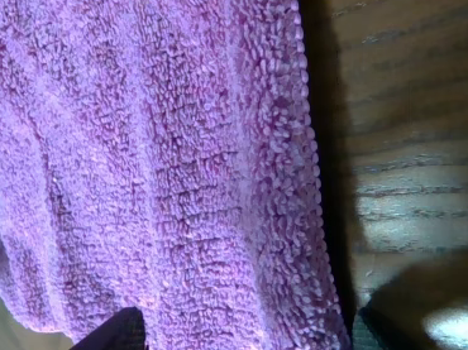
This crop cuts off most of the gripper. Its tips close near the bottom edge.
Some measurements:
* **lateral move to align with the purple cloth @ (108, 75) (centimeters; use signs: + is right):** -4.4
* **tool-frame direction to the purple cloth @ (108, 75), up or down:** up
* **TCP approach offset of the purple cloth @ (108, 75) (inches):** 2.4
